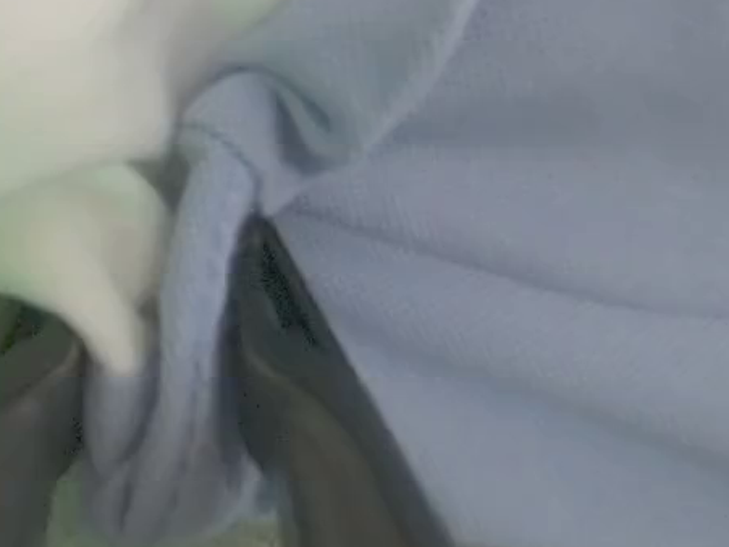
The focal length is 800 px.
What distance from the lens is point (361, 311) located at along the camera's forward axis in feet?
0.35

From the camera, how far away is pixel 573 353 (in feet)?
0.38

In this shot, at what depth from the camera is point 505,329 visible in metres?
0.11

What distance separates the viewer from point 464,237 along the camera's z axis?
0.364 feet

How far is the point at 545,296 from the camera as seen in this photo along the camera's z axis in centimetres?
11.6

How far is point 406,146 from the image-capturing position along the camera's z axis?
10.5 cm

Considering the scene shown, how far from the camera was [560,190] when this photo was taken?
11.3 centimetres
